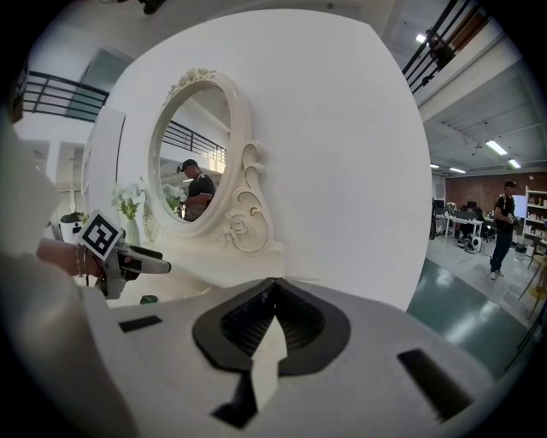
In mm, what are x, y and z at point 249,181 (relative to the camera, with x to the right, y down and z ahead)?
(-73, -91, 344)

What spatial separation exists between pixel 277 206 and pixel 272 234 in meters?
0.090

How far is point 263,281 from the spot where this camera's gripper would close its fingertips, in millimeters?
9

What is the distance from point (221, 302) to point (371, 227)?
0.424m

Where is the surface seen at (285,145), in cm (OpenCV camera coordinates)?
(2.8, -21.4, 36.5)

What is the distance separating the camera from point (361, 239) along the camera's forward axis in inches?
13.72

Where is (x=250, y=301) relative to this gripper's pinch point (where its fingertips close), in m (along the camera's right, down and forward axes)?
(-0.009, 0.001, -0.035)

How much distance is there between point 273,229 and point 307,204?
0.125 meters

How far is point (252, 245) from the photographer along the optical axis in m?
0.362

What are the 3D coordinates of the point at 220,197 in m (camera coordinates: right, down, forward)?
(-0.162, -0.052, 0.356)

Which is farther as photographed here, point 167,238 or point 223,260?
point 167,238

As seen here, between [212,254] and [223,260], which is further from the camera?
[212,254]

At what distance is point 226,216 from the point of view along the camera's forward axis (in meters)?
0.374

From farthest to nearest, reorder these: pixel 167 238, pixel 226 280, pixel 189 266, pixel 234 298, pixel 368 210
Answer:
pixel 167 238 > pixel 368 210 > pixel 189 266 > pixel 226 280 > pixel 234 298

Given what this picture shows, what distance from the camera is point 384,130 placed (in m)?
0.297

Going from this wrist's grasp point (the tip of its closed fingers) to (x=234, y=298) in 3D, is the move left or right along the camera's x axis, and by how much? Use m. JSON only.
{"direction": "left", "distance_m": 0.019}

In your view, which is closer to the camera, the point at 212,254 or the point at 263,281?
the point at 263,281

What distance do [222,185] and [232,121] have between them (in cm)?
19.5

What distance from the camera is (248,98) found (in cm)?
36.2

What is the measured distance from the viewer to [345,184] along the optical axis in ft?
1.130

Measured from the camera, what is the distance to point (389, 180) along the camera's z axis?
315 millimetres

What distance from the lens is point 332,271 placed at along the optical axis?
0.375m

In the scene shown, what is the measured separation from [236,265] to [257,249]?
2.93 inches

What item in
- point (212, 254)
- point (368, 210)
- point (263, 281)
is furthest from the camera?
point (212, 254)

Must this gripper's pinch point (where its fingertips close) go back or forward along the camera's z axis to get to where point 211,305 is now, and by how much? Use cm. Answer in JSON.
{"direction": "back", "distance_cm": 4.4}

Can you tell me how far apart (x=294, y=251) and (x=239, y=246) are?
169mm

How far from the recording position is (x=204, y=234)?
40.4cm
